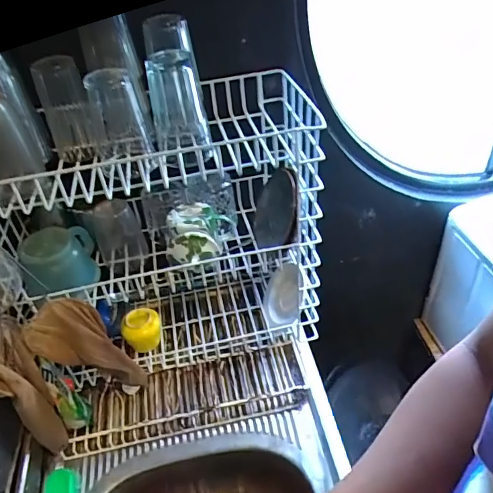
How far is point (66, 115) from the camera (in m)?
0.606
